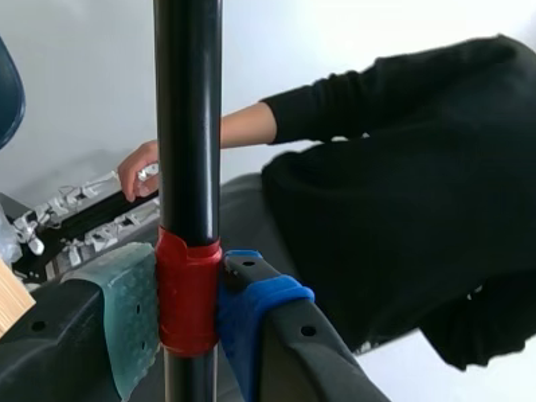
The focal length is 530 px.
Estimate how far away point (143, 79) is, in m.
1.642
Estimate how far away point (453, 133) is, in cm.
76.2
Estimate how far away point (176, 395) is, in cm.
12.7
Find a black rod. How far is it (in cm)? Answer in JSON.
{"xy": [187, 97], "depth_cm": 10.2}
